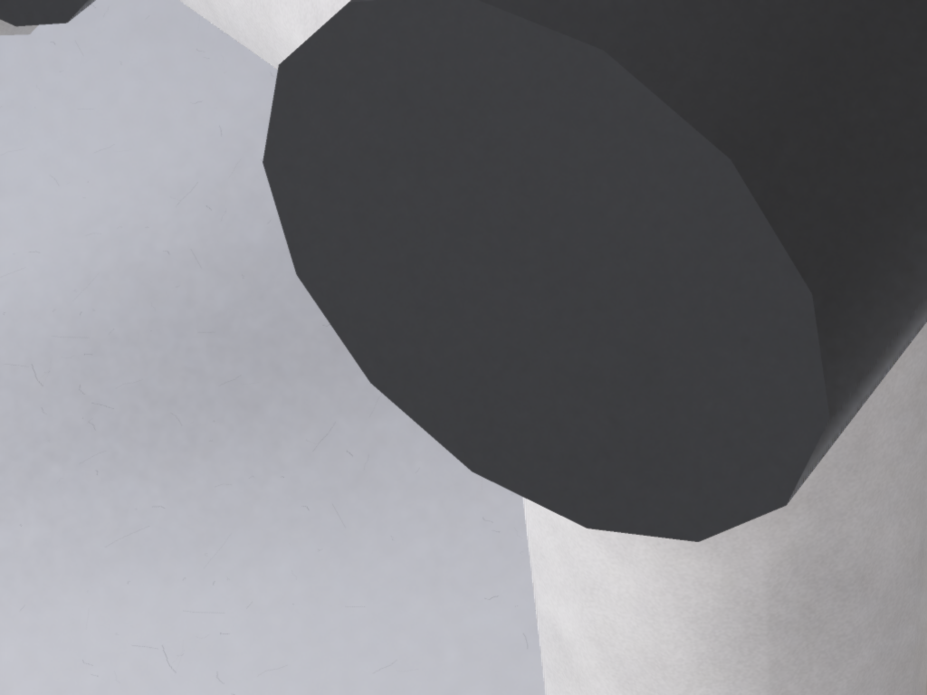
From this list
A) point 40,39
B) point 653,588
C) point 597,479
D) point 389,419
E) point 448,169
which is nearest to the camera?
point 448,169

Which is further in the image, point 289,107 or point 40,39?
point 40,39

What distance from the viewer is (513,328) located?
1.277 feet

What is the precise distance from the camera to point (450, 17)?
353mm

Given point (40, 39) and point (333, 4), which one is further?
point (40, 39)

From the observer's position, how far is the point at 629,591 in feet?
1.46

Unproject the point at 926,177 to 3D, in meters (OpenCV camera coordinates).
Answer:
(0.069, -0.025, 0.368)

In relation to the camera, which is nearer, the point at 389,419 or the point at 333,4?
the point at 333,4

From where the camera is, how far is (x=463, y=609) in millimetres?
915

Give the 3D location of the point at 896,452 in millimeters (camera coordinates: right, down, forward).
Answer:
(76, 18, 432)

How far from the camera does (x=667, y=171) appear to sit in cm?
34.7

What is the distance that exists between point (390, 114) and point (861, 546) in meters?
0.13

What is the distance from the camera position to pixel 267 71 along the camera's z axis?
114.3cm

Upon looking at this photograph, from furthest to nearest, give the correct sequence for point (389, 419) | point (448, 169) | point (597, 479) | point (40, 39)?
point (40, 39) > point (389, 419) > point (597, 479) > point (448, 169)

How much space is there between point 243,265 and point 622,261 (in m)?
0.70

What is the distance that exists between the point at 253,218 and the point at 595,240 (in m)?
0.72

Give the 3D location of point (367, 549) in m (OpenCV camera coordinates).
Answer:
(-0.036, 0.077, 0.937)

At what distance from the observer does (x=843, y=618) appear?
44.9cm

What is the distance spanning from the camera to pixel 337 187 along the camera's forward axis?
0.39 meters

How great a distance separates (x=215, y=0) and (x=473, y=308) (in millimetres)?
161

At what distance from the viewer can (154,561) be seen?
0.94 meters

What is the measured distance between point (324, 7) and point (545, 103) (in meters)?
0.12

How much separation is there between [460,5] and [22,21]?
1.237 feet
